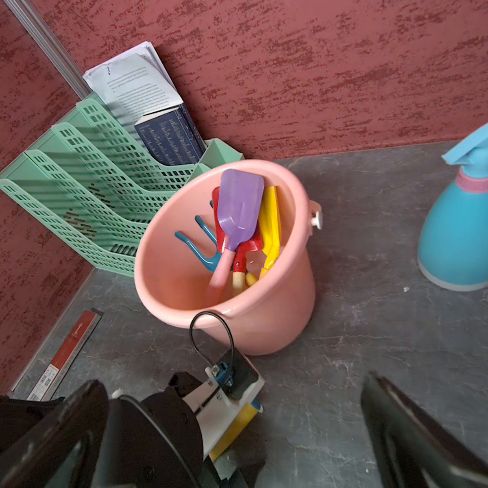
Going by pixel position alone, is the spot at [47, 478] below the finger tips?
Yes.
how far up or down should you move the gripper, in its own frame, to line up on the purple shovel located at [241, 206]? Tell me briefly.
Shift 1.7 in down.
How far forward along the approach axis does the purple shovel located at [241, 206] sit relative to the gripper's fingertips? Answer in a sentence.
Moving straight along its axis, the tool tip reaches the level of the purple shovel located at [241, 206] after 11.5 in.
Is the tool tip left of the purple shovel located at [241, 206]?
Yes
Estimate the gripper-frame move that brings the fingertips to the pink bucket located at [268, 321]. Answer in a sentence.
It's 1.6 in right, 4.9 in down and 6.7 in forward in the gripper's frame.
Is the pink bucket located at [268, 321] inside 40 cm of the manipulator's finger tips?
Yes
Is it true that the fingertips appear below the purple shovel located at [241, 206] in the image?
Yes.
